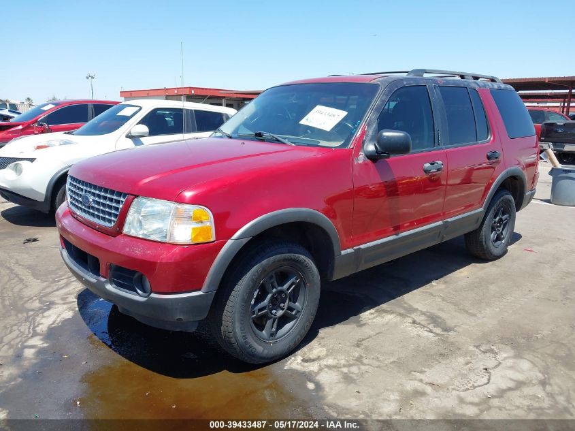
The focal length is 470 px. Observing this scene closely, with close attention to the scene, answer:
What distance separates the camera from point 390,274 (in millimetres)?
4977

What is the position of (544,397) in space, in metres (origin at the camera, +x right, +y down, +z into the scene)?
(1.58, 1.12, 2.88)

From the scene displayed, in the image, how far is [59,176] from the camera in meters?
6.28

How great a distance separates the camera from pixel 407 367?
10.5ft

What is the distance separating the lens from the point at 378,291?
4523 millimetres

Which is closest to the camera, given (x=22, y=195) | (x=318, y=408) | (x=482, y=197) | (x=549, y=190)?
(x=318, y=408)

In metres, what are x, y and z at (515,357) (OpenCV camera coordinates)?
(1.63, 1.02, 3.35)

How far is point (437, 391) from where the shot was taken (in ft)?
9.62

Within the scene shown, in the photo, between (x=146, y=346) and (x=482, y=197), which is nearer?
(x=146, y=346)

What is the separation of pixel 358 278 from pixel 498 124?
87.9 inches

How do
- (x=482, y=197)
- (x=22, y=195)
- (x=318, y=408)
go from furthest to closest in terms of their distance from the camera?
(x=22, y=195) → (x=482, y=197) → (x=318, y=408)

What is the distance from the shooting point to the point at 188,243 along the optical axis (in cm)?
266

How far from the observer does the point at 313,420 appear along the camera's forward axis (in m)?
2.65

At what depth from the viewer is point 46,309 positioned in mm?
3996

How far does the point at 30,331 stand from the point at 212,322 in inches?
65.2

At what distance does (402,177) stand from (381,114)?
1.74 feet

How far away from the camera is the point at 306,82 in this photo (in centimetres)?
433

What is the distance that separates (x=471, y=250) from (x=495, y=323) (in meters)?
1.63

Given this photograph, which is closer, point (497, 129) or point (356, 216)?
point (356, 216)

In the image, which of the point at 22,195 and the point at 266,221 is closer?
the point at 266,221

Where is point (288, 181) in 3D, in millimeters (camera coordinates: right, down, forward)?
(9, -222, 3057)

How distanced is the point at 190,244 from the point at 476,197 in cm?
326

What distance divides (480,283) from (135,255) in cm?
359
